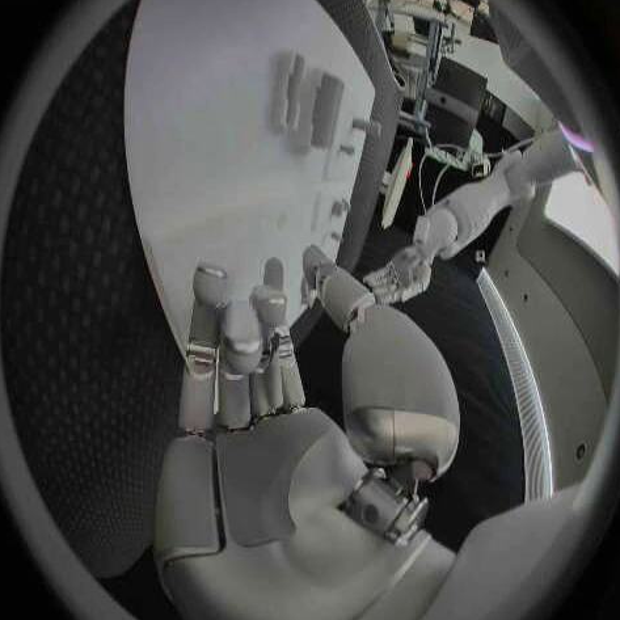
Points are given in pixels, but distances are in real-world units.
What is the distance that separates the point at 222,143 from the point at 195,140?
21mm

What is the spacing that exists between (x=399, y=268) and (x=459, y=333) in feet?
5.075

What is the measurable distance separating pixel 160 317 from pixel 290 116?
0.179 meters

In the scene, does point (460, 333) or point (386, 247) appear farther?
point (386, 247)

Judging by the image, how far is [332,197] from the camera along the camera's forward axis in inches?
11.01

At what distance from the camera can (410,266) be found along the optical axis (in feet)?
1.406

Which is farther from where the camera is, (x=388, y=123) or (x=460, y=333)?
(x=460, y=333)

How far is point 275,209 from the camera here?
174 millimetres

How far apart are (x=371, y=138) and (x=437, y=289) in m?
1.985

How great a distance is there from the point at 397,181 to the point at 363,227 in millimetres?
968

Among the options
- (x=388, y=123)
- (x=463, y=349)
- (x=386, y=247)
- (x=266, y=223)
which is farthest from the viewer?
(x=386, y=247)

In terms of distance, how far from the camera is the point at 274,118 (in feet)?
0.383

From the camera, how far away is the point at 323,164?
0.210 m

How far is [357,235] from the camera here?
595 millimetres

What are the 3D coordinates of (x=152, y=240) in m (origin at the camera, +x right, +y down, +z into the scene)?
(-0.099, -0.035, 0.081)

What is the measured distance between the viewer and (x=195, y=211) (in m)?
0.101

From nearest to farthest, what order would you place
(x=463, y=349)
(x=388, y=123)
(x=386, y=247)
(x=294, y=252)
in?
(x=294, y=252), (x=388, y=123), (x=463, y=349), (x=386, y=247)

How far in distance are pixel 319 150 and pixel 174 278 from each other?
0.198 m

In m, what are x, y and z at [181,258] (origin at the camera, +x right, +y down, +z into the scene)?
(-0.093, -0.030, 0.105)

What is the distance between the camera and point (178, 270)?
0.351 ft

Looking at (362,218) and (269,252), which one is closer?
(269,252)

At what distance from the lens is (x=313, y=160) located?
0.190 m

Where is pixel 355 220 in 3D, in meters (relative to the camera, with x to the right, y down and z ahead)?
(0.141, -0.218, 0.503)
